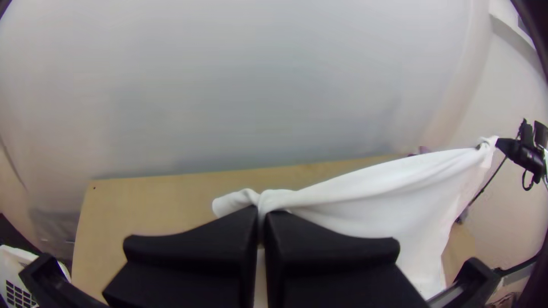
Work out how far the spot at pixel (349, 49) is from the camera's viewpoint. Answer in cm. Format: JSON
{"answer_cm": 38.2}
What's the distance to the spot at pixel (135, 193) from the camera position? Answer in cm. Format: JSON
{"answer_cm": 37.9}
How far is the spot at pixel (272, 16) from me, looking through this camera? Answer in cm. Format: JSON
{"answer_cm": 29.6}
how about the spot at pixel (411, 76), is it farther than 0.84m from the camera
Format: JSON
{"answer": false}
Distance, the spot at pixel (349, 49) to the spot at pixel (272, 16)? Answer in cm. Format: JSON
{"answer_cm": 20.7}
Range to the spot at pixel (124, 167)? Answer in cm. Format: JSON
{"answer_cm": 40.2}
